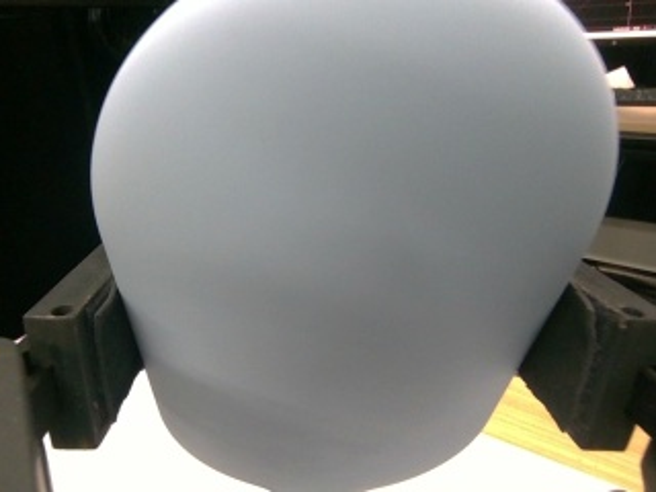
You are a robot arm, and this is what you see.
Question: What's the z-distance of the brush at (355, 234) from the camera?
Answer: ~0.061m

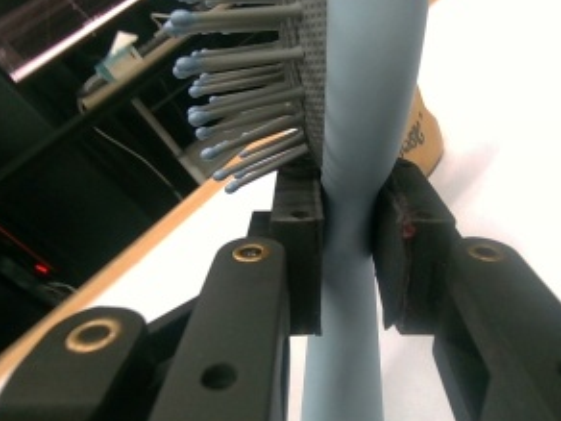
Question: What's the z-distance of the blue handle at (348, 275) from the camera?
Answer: ~0.101m

